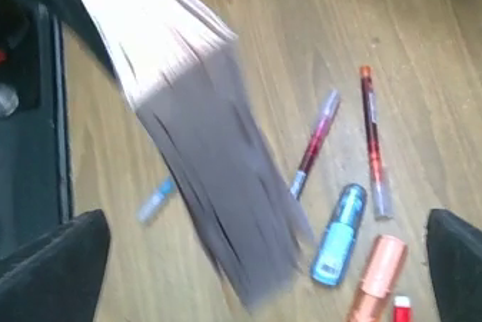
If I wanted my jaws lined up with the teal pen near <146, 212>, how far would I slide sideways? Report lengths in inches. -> left 5 in
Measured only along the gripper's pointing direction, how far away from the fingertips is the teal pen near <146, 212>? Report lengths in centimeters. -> 19 cm
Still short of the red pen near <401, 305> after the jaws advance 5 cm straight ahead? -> yes
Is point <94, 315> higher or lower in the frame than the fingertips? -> lower
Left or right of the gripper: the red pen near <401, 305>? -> right
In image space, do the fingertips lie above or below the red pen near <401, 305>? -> above
